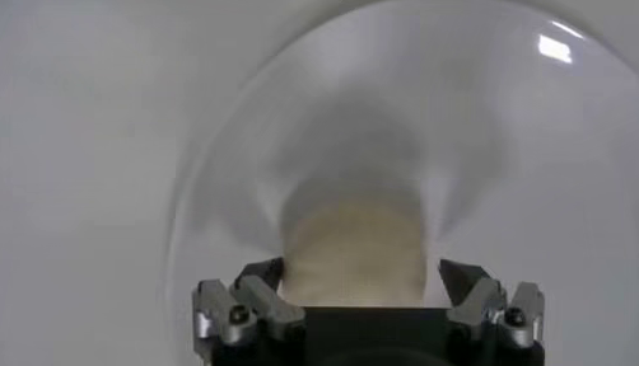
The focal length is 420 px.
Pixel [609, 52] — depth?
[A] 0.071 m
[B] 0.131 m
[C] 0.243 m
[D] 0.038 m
C
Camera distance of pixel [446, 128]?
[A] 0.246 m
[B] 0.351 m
A
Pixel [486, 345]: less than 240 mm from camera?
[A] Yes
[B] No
A
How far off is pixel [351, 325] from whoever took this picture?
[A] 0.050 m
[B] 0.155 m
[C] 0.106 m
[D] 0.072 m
B
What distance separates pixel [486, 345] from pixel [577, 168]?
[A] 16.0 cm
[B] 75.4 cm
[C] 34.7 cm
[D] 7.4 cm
A
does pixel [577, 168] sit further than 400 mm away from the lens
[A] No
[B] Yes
A
